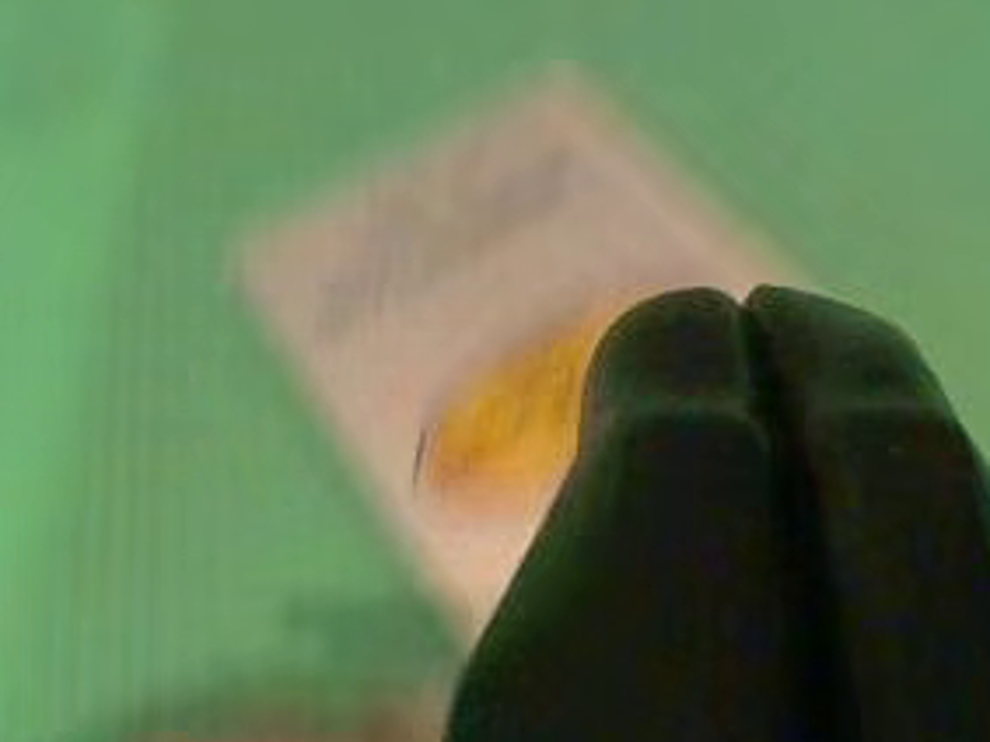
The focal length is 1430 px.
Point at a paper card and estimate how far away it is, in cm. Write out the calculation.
Location: (439, 299)
Endpoints: (346, 454), (638, 133)
Span in the image = sqrt((638 - 346)**2 + (454 - 133)**2) = 434 px
Actual span ~ 6.7 cm
Distance = focal length * actual span / span in the image = 1430 * 6.7 / 434 = 22.1 cm
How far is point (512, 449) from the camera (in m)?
0.19
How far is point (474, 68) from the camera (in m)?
0.24
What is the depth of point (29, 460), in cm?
20.5
